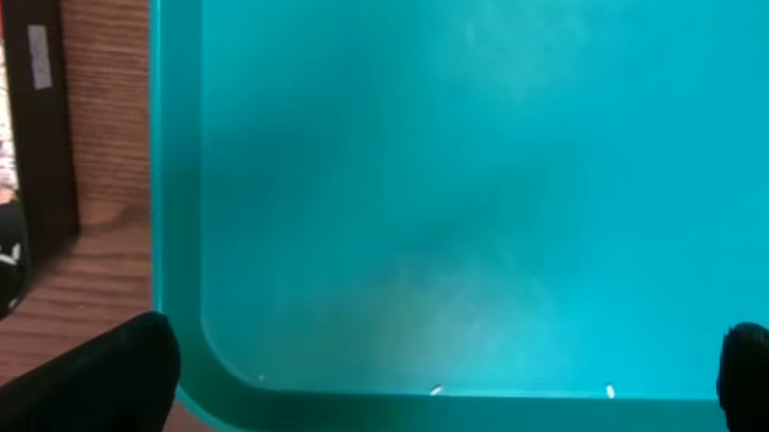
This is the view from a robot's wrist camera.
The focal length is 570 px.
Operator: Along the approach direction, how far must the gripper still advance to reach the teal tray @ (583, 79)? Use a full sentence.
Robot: For the fingertips to be even with the teal tray @ (583, 79), the arm must advance 6.1 inches.
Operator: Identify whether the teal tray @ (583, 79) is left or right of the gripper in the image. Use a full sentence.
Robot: The teal tray @ (583, 79) lies to the gripper's right.
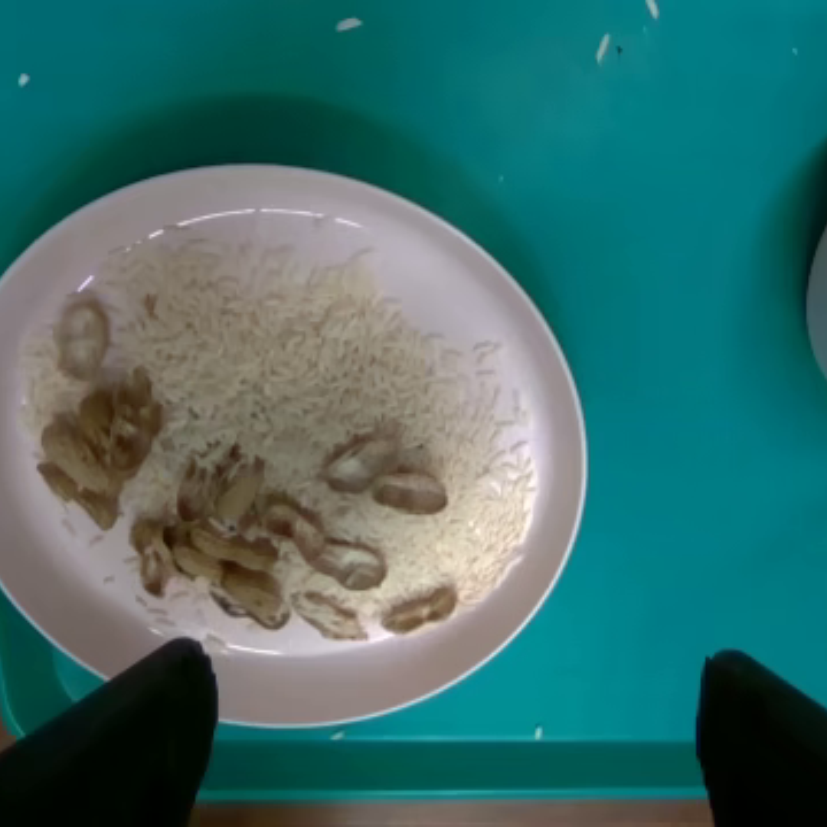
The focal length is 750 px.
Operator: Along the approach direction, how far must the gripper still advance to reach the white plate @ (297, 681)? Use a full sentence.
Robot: For the fingertips to be even with the white plate @ (297, 681), the arm must advance 4.9 inches.
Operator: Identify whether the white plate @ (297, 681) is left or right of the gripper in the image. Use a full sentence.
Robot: The white plate @ (297, 681) lies to the gripper's left.
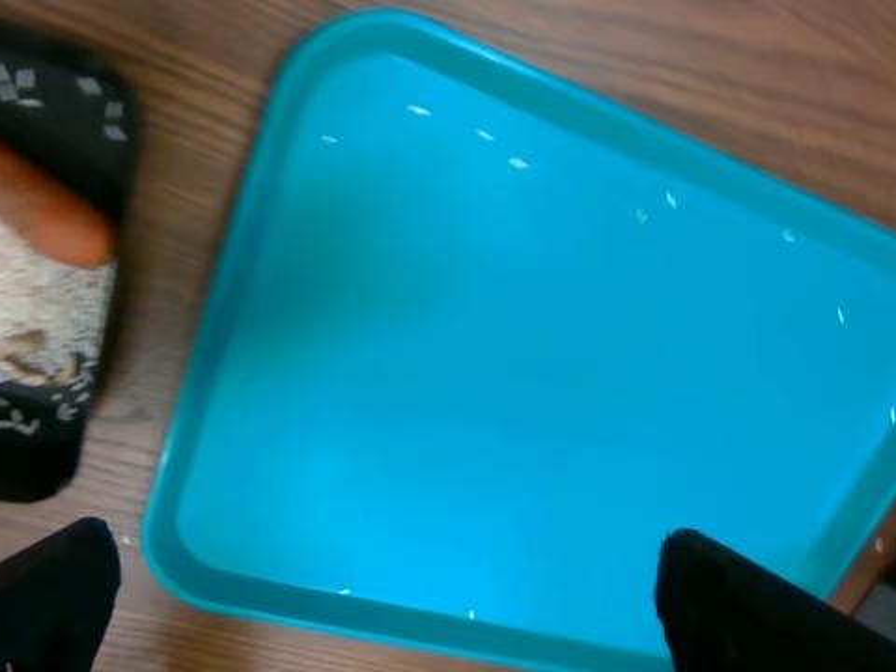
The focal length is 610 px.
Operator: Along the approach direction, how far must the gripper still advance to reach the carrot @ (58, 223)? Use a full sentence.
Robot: For the fingertips to be even with the carrot @ (58, 223), the arm must advance 6.1 inches.
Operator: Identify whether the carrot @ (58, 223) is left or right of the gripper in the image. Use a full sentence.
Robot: The carrot @ (58, 223) lies to the gripper's left.
